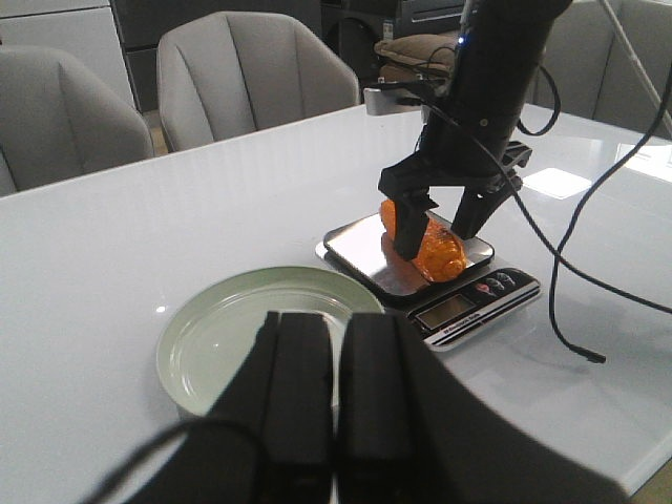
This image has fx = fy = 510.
1. Between point (x=87, y=436) and point (x=16, y=149), what's closest to the camera?
Point (x=87, y=436)
2. From the camera's point of view, which is nearer: point (x=332, y=282) or point (x=313, y=58)?
Point (x=332, y=282)
3. From where the camera stands, is point (x=624, y=187) or point (x=656, y=249) closer?
Point (x=656, y=249)
